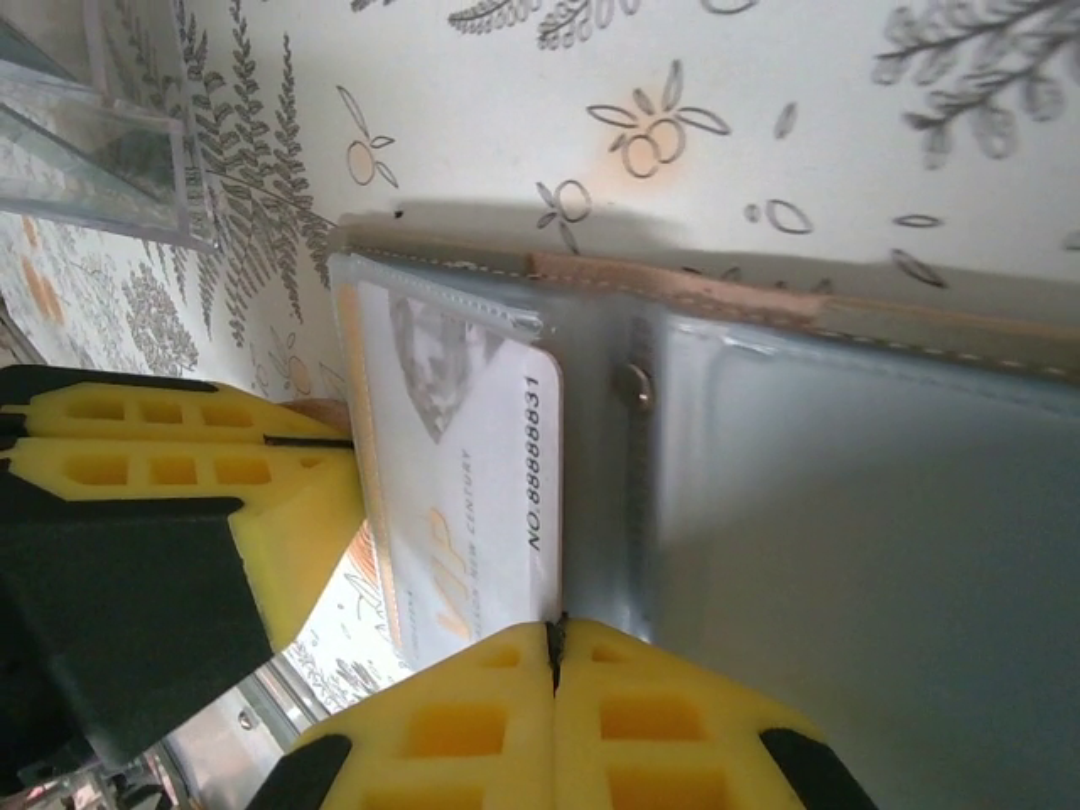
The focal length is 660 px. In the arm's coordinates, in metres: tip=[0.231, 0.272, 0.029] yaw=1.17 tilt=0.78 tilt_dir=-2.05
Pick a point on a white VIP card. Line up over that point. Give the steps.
White VIP card: at (464, 490)
Where the gripper would land: (611, 611)
Gap right in the image ≈ -0.022 m
Gap up in the image ≈ 0.017 m
Image right, in the arm's axes = (cos(yaw), sin(yaw)) = (cos(1.17), sin(1.17)) = (0.390, 0.921)
Image up, in the arm's axes = (-sin(yaw), cos(yaw)) = (-0.921, 0.390)
Move = gap right × image right + gap up × image up = -0.022 × (0.390, 0.921) + 0.017 × (-0.921, 0.390) = (-0.024, -0.014) m
Target = tip + move = (0.231, 0.272) + (-0.024, -0.014) = (0.207, 0.258) m
Distance to move = √((-0.024)² + (-0.014)²) = 0.028 m
Lined up already (within 0.02 m)? 0.028 ≥ 0.02, so no
